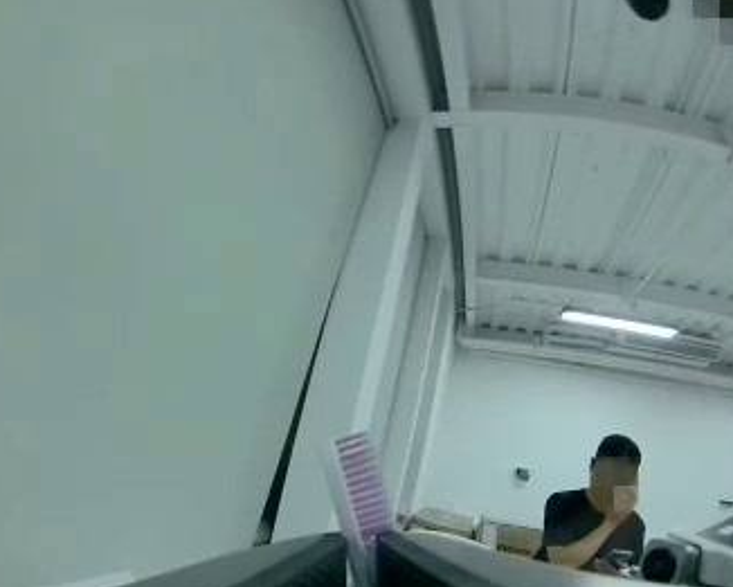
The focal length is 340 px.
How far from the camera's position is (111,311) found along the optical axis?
49.2 cm

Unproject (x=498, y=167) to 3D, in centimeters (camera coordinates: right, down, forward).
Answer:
(85.9, -86.1, 220.8)

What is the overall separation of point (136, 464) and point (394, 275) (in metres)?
1.095

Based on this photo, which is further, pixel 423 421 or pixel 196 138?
pixel 423 421

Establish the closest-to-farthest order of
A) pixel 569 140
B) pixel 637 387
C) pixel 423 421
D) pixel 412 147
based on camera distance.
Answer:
pixel 412 147 → pixel 569 140 → pixel 423 421 → pixel 637 387

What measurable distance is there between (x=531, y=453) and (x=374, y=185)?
3.827 meters

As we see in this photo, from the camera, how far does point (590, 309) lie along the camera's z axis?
120.54 inches

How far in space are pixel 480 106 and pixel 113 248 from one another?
1773 mm

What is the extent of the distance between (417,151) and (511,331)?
343.2cm

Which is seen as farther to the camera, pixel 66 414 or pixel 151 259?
pixel 151 259

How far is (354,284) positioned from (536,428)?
12.261 feet

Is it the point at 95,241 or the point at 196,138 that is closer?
the point at 95,241

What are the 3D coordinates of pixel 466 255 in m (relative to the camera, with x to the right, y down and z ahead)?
(0.838, -0.339, 2.864)

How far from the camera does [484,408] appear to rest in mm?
4076

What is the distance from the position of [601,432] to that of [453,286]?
2.769 meters

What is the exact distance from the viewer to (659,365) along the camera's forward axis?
3394 mm

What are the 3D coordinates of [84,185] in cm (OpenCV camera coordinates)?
(-42.0, -18.7, 43.6)

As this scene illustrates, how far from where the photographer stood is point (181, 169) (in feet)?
2.027

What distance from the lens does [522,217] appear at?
2559 mm

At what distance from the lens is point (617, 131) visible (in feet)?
4.866

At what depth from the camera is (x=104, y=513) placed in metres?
0.435

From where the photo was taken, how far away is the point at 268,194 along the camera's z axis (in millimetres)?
894

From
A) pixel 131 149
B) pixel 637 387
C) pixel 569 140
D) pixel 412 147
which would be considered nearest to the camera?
pixel 131 149
